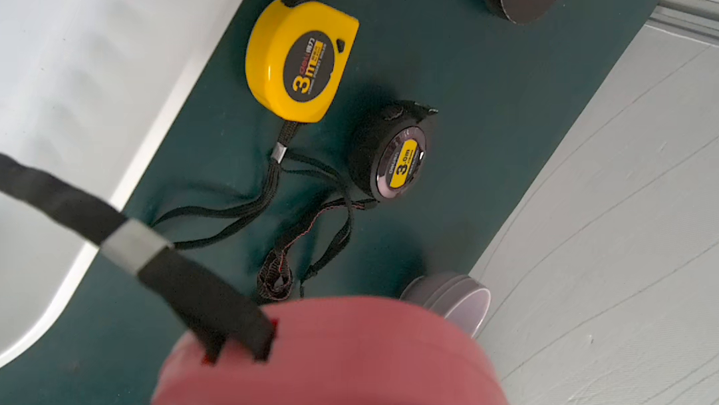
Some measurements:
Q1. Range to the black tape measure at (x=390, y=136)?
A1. That's 28.4cm.

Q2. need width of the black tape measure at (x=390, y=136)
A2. Looks like 5.0cm.

